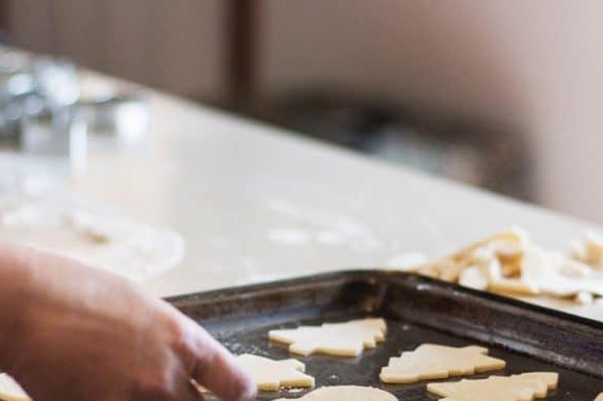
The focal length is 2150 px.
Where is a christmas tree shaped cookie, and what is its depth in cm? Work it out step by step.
Position in the image: (495, 392)
Edges: (427, 391), (558, 383)
Size in the image = √((558 − 427)² + (391 − 383)²) = 131 px
Real size ≈ 6.8 cm
Distance = focal length × real size ÷ size in the image = 2150 × 6.8 ÷ 131 = 111.6 cm
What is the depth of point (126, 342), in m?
0.993
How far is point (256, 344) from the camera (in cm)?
123.0
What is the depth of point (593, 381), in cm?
114.8
